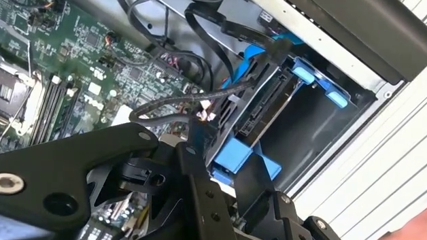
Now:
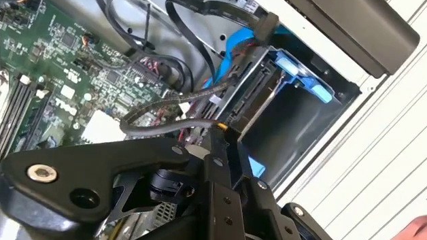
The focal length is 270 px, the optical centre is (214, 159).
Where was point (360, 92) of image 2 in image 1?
[376, 99]
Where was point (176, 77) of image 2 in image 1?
[196, 71]
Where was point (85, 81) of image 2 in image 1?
[110, 77]
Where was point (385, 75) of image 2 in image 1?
[402, 81]
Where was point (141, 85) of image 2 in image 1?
[162, 80]
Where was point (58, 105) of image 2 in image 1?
[87, 101]
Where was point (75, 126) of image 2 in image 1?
[102, 120]
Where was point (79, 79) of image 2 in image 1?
[104, 76]
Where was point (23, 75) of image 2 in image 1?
[54, 76]
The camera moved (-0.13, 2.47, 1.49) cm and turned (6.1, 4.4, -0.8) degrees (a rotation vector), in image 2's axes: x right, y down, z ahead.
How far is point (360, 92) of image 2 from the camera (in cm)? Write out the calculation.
Match in image 1: (376, 99)
Lens distortion: small
Corrected for the turn = (376, 99) rotated by (-6.1, -4.4, 0.8) degrees = (347, 132)
Disparity in y = 132 - 92 = 40 px
Pixels from centre = 132 - 159 = -27 px
Depth = (focal length * move down - pixels from centre * move ahead) / disparity = (270 * 2.47 - (-27) * 1.49) / 40 = (666.9 - (-40.23)) / 40 = 707.13 / 40 = 17.7 cm
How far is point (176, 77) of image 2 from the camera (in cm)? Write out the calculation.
Match in image 1: (196, 71)
Lens distortion: small
Corrected for the turn = (196, 71) rotated by (-6.1, -4.4, 0.8) degrees = (177, 101)
Disparity in y = 101 - 77 = 24 px
Pixels from centre = 101 - 159 = -58 px
Depth = (focal length * move down - pixels from centre * move ahead) / disparity = (270 * 2.47 - (-58) * 1.49) / 24 = (666.9 - (-86.42)) / 24 = 753.32 / 24 = 31.4 cm
